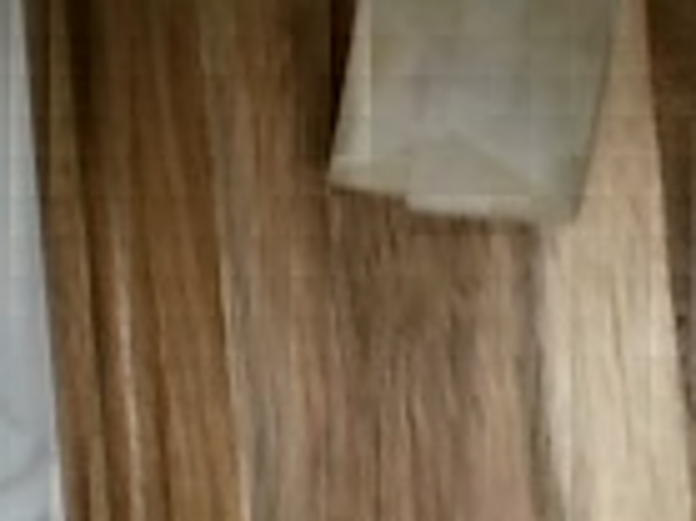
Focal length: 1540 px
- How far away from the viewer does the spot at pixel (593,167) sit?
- In camera coordinates, the spot at pixel (593,167) has a depth of 8.5 inches.
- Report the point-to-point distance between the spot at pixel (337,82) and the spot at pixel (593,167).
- The spot at pixel (337,82) and the spot at pixel (593,167) are 1.5 inches apart.
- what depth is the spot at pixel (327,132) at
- In camera coordinates, the spot at pixel (327,132) has a depth of 8.8 inches.
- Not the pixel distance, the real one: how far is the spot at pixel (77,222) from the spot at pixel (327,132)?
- The spot at pixel (327,132) lies at a distance from the spot at pixel (77,222) of about 1.7 inches.
